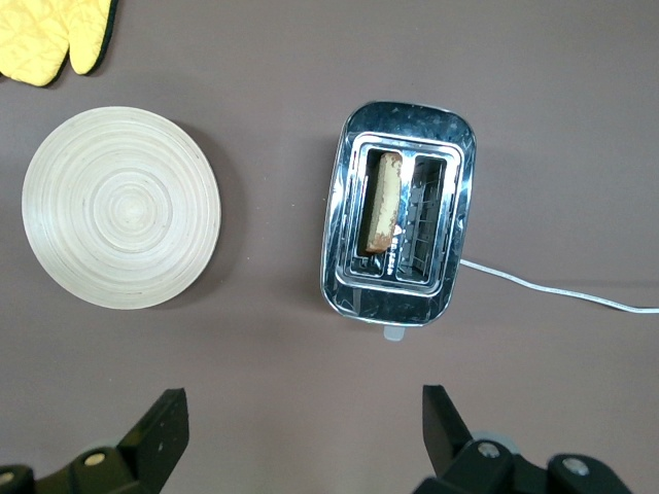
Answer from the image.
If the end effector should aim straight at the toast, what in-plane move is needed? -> Right by 2.6 inches, up by 3.1 inches.
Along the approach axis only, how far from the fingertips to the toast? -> 9.7 inches.
